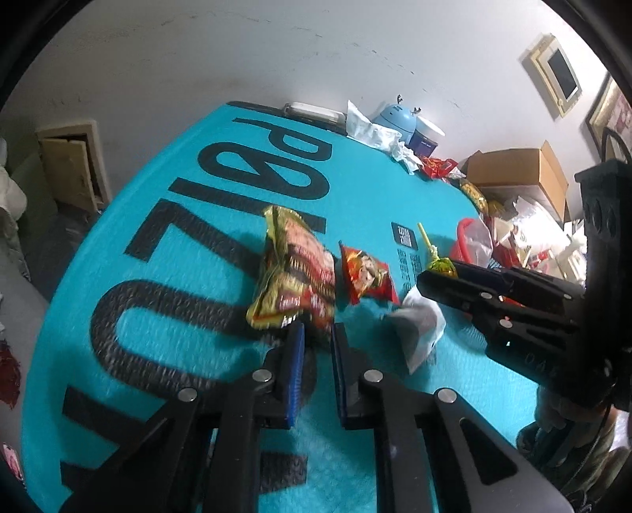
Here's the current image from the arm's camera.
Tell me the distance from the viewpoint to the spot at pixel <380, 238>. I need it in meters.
0.277 m
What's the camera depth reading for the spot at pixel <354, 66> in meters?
0.369 m
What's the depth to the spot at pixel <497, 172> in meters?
0.426 m
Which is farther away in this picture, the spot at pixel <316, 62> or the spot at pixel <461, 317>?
The spot at pixel <316, 62>
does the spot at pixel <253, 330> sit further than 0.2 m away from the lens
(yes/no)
No
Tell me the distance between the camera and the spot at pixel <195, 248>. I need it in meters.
0.188 m
